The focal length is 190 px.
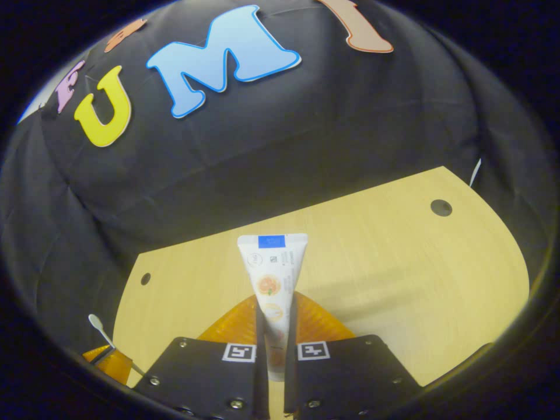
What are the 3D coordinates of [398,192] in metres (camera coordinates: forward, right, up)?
(0.414, 0.308, 0.054)

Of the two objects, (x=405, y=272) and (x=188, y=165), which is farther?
(x=188, y=165)

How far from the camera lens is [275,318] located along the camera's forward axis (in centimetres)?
11.3

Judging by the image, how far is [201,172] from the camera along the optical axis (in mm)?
480

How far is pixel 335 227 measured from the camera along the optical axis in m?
0.407

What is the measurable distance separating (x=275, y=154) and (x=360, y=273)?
0.359 m

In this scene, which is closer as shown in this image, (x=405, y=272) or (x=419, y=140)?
(x=405, y=272)

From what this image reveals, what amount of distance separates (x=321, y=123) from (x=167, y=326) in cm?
67.7

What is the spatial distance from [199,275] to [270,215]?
0.939 ft

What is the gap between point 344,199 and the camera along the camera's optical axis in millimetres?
473

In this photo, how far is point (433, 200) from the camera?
34.3 centimetres

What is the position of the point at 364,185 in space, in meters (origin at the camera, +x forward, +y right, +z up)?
(0.512, 0.253, 0.085)

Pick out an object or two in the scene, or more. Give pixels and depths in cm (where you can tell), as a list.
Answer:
- desktop (398,262): 28.0 cm
- toothbrush (98,326)
- toothpaste tube (271,274): 10.9 cm

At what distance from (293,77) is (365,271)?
19.08 inches

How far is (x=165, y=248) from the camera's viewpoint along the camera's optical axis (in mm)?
582

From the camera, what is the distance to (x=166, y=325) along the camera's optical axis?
0.309 m

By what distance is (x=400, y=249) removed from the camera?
0.979ft
